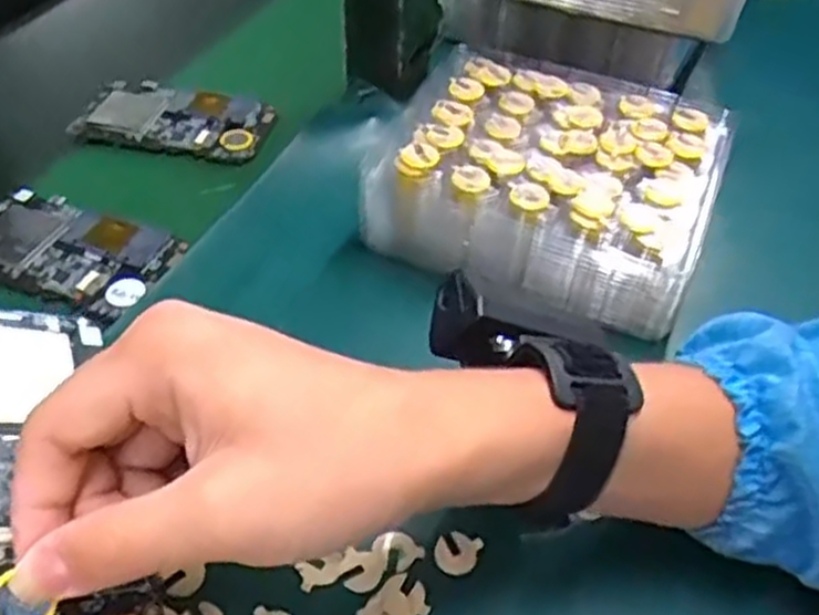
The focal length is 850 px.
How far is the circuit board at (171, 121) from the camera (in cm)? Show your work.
Endpoints: (85, 108), (268, 135)
Actual size ~ 12.1 cm
Size in pixels = sqrt((268 - 85)**2 + (135 - 108)**2) = 185 px
Depth = focal length * actual size / size in pixels = 850 * 12.1 / 185 = 55.6 cm
